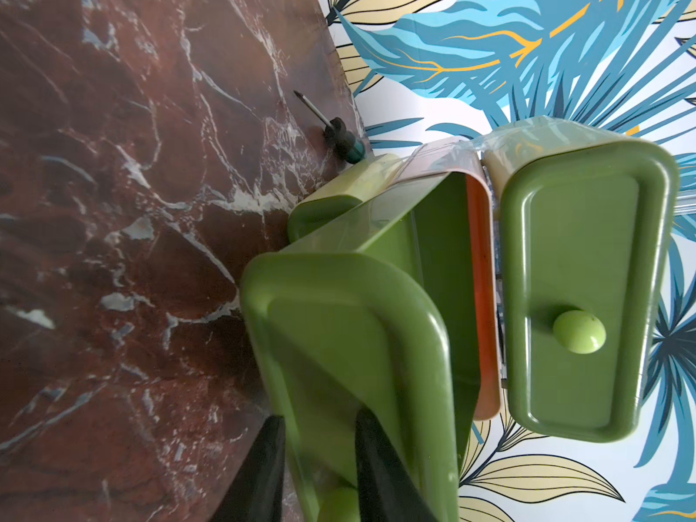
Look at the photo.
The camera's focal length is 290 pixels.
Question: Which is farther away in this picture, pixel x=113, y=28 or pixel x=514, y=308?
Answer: pixel x=514, y=308

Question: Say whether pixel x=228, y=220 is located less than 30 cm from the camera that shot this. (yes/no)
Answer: yes

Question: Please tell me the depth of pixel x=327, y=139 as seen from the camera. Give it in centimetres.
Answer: 33.9 cm

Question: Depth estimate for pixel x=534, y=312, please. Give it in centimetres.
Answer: 18.2 cm

